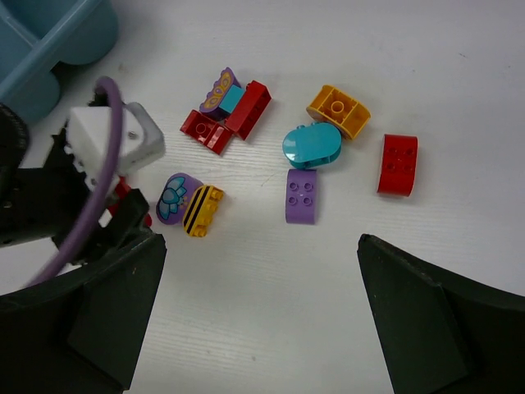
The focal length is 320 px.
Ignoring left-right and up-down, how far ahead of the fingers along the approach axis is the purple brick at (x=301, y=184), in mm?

160mm

